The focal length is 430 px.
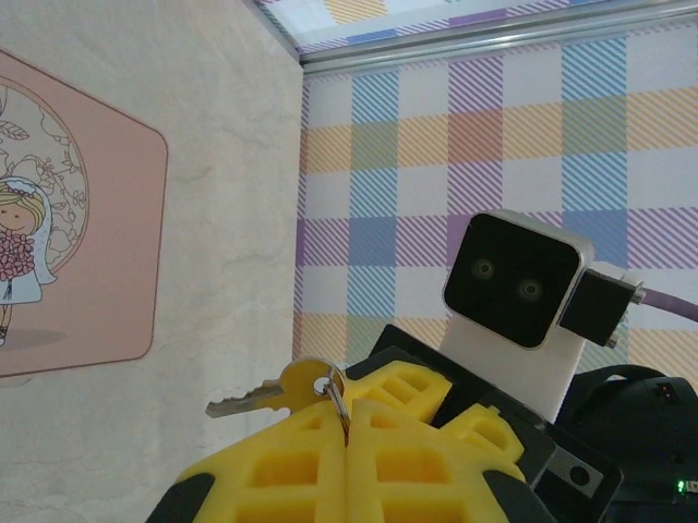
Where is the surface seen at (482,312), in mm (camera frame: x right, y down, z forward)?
(54, 19, 165)

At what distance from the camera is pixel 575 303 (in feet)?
0.491

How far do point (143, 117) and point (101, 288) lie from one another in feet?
0.721

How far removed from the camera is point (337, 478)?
2.43 inches

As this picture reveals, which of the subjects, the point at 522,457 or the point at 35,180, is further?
the point at 35,180

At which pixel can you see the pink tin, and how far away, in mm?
(98,240), 282 mm

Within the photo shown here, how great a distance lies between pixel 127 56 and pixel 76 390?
31.1cm

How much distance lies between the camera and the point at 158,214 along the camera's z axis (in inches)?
13.03

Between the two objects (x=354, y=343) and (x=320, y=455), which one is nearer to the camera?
(x=320, y=455)

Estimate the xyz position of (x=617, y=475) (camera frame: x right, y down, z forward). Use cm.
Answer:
(9.4, 7.3, 14.5)

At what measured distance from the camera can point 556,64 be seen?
67.8 centimetres

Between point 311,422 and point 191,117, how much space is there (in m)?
0.488

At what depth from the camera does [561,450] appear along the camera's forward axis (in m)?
0.153

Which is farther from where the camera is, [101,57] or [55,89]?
[101,57]

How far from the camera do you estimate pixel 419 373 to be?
0.148 metres

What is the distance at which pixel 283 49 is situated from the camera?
696 mm

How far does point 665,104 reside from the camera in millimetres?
624

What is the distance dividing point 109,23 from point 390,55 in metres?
0.490

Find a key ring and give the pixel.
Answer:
(334, 389)
